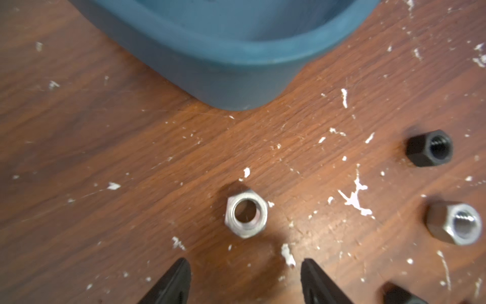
> Would moving the gripper leftward in the image take it from the silver nut seen at (245,230) toward the black nut seen at (429,147)? Format: JSON
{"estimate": "no"}
> Suppose the robot picks up the black nut seen at (429,147), then the silver nut seen at (245,230). Which way does its hand move between the picks, left or right? Format: JSON
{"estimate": "left"}
